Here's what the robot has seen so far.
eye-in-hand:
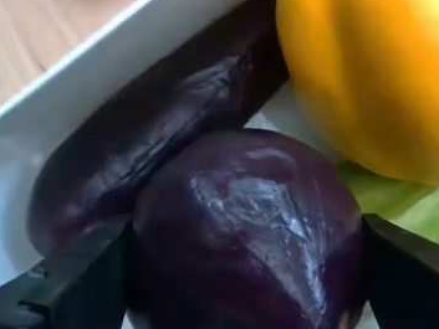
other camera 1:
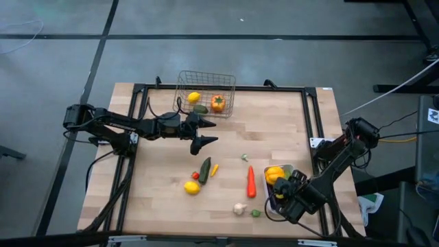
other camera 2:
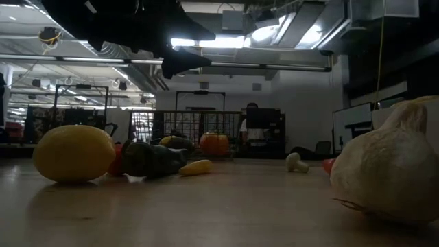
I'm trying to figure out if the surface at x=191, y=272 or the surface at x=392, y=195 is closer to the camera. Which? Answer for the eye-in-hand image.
the surface at x=191, y=272
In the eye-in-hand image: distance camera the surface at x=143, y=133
13.4 centimetres
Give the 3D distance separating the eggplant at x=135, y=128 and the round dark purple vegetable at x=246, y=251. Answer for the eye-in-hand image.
6.7 centimetres
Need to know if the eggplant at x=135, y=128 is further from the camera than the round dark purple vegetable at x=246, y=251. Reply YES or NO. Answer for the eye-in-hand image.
YES
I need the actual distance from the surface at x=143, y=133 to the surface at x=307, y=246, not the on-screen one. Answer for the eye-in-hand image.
7.1 centimetres
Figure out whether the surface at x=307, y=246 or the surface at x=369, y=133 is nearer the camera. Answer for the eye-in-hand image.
the surface at x=307, y=246
